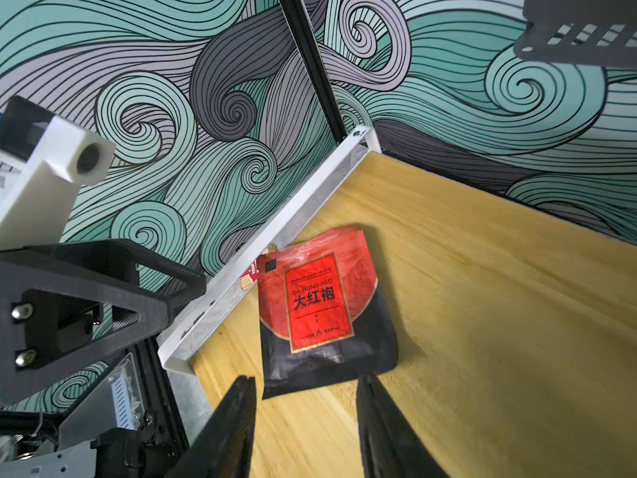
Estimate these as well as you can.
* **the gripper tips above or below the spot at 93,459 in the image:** above
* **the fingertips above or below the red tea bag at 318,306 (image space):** below
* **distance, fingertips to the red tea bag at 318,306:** 7 cm
